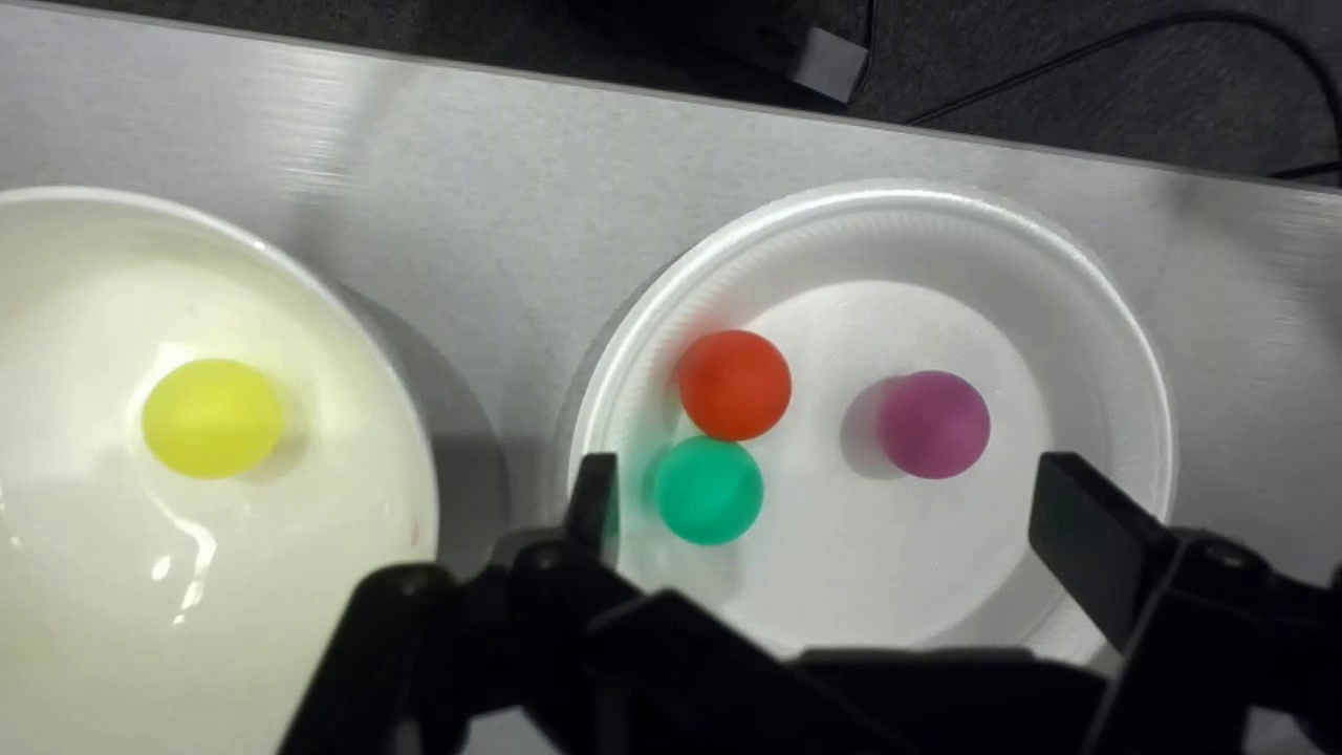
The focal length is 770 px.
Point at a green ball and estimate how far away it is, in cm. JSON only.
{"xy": [709, 491], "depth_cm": 27.7}
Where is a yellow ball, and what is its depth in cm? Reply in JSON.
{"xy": [212, 418], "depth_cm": 25.2}
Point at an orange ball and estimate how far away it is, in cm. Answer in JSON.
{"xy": [734, 385], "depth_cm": 27.3}
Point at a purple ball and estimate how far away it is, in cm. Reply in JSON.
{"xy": [933, 425], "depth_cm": 27.7}
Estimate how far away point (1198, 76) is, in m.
0.95
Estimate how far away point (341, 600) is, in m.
0.28
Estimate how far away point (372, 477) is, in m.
0.28
